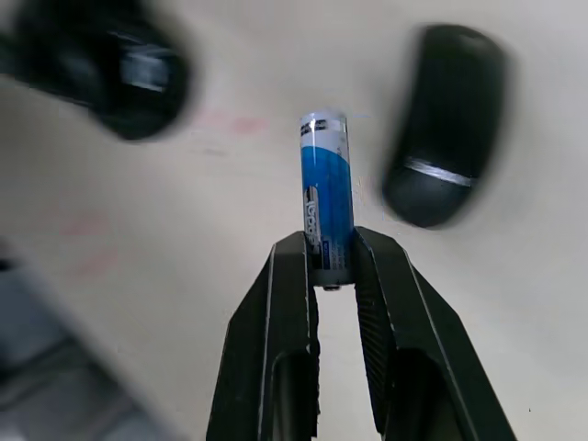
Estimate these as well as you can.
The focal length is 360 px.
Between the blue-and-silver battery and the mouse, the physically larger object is the mouse.
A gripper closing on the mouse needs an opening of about 0.05 m.
